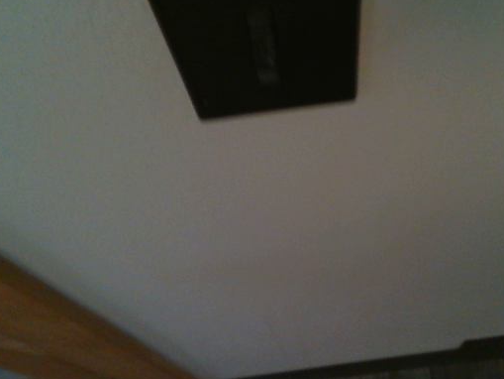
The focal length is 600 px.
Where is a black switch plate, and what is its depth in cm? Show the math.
Position in the image: (254, 3)
Edge pixels: (158, 21), (358, 21)
Size in pixels = 358 - 158 = 200 px
Actual size ≈ 6.7 cm
Distance = focal length · actual size / size in pixels = 600 · 6.7 / 200 = 20.1 cm
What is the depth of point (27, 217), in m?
0.331
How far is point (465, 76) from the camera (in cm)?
25.2
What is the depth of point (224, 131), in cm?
27.1
